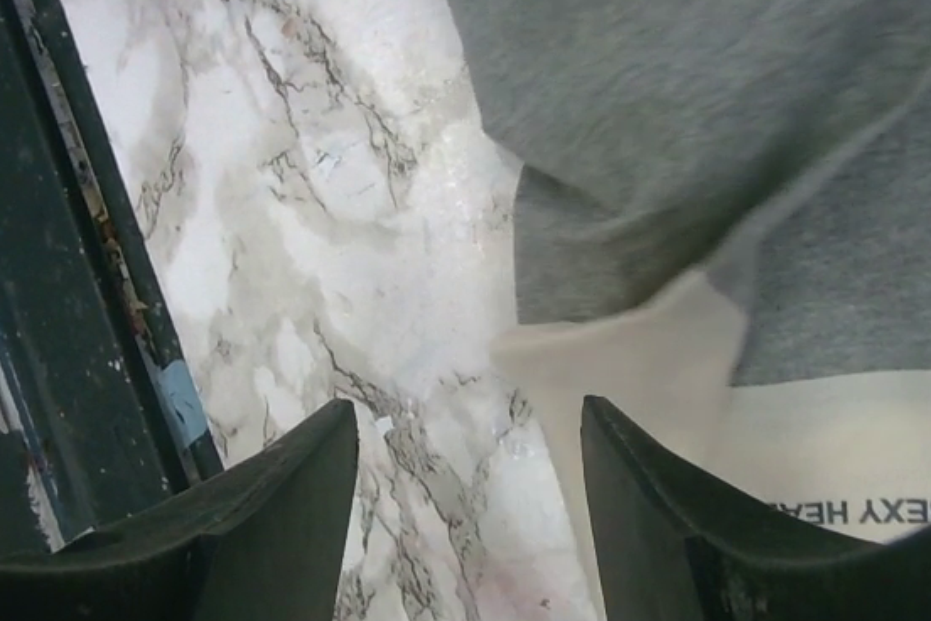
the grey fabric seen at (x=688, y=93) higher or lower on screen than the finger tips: Higher
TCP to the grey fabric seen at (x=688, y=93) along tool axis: 0.07 meters
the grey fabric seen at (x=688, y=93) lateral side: Right
